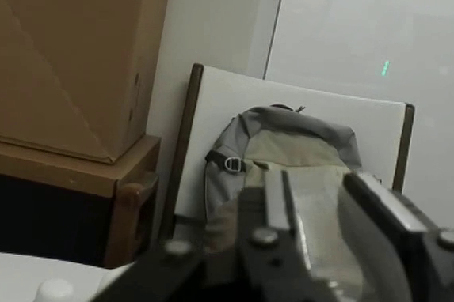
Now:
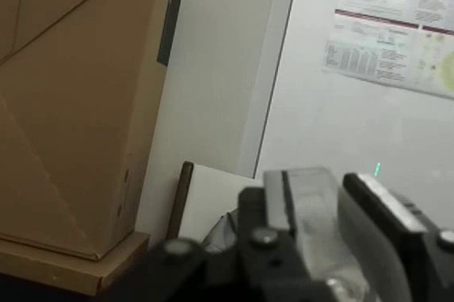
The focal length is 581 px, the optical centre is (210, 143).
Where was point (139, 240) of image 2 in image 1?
[151, 143]
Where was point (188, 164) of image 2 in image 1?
[197, 66]
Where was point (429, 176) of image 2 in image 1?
[438, 74]
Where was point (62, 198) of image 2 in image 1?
[73, 103]
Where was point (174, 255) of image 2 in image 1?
on the gripper
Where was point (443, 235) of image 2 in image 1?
on the gripper
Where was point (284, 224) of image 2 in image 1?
on the gripper
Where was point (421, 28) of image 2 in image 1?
out of view
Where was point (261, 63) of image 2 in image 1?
out of view
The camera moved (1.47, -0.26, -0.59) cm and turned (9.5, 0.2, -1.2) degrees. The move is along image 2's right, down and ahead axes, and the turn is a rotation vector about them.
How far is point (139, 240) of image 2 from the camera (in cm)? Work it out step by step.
In image 1: (151, 143)
Lens distortion: small
With the camera's turn undone = (151, 143) rotated by (-9.5, -0.2, 1.2) degrees = (147, 239)
Disparity in x = 147 - 139 = 8 px, too small to triangulate
Depth ≈ 107.6 cm
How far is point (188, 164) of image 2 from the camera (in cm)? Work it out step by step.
In image 1: (197, 66)
Lens distortion: small
With the camera's turn undone = (197, 66) rotated by (-9.5, -0.2, 1.2) degrees = (196, 163)
Disparity in x = 196 - 188 = 8 px, too small to triangulate
Depth ≈ 106.8 cm
